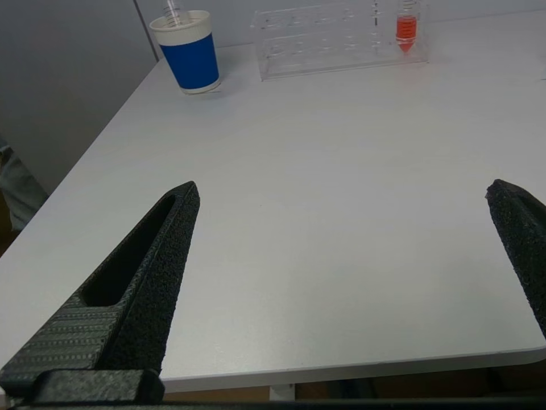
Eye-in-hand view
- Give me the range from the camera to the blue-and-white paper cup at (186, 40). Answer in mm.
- It's roughly 471 mm from the lens.
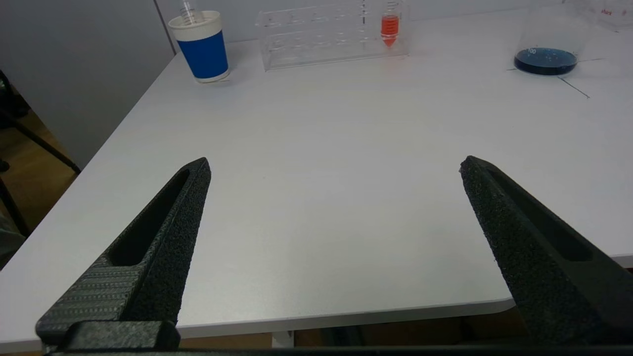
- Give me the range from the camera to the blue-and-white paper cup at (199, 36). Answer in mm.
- It's roughly 474 mm from the lens.
